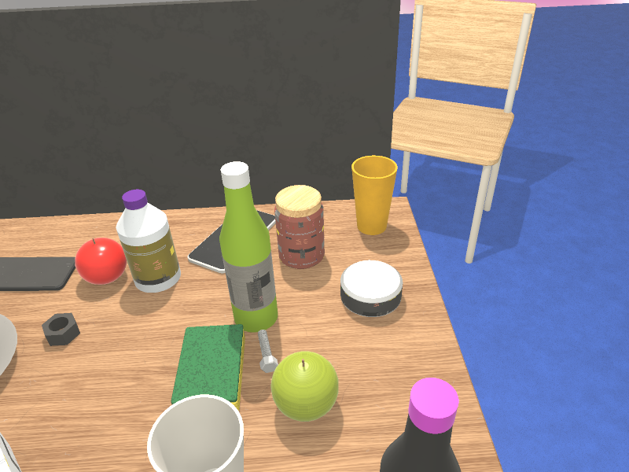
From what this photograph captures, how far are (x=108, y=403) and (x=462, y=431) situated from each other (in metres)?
0.404

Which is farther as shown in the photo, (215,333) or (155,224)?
(155,224)

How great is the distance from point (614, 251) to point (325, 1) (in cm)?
166.5

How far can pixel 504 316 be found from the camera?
1769 millimetres

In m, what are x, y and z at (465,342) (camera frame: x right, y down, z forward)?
(0.495, 0.349, 1.685)

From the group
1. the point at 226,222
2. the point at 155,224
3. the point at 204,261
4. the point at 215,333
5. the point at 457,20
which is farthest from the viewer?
the point at 457,20

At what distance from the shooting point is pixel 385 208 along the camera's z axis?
2.640 feet

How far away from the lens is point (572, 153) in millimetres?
2638

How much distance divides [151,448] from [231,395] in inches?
5.61

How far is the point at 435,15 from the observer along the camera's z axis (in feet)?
6.232

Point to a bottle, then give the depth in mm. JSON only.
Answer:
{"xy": [147, 244], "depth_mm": 694}

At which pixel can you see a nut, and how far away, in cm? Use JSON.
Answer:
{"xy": [59, 324], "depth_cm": 69.0}

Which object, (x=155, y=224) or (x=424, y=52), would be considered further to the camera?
(x=424, y=52)

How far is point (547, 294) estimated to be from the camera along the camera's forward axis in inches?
72.66

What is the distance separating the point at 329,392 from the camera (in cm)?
54.4

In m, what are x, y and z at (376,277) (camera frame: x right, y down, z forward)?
(0.084, 0.057, 0.705)

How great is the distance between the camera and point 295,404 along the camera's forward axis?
535mm

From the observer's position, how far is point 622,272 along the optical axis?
75.73 inches

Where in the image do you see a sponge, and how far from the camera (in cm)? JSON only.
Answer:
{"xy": [211, 363], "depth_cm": 61.0}

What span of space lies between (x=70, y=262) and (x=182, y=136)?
15.16 inches
